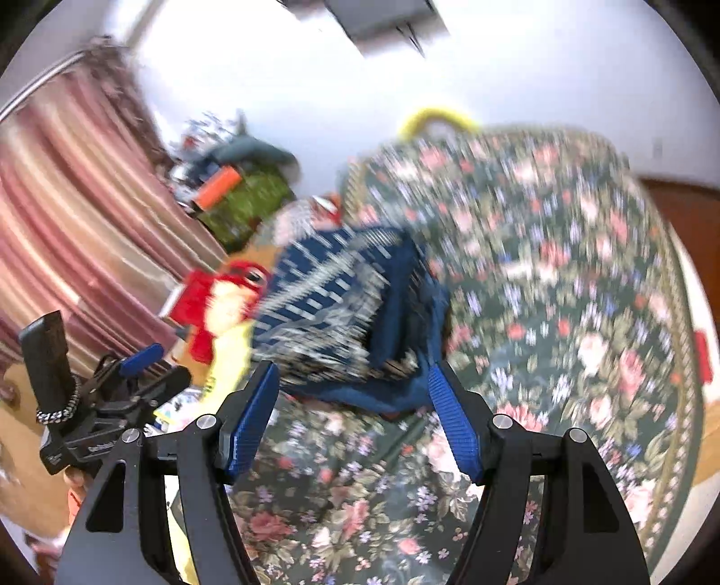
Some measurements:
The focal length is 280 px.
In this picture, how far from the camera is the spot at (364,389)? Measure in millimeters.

294 millimeters

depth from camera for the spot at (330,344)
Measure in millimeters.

267 millimeters

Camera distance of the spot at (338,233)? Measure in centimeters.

36.0 centimeters

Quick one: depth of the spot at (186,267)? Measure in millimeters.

1591 millimeters

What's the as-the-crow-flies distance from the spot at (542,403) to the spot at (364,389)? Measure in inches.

7.8 inches

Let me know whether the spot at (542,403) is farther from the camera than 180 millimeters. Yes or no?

yes

